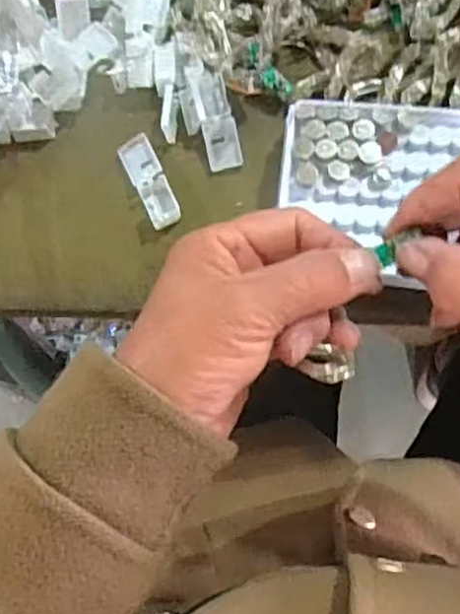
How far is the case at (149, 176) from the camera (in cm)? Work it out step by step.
Edges: (128, 140), (171, 226)
Real size ≈ 5.6 cm
Apparent size = sqrt((171 - 128)^2 + (226 - 140)^2) = 96 px
Focal length ≈ 660 px
Distance = focal length * real size / apparent size = 660 * 5.6 / 96 = 38.5 cm
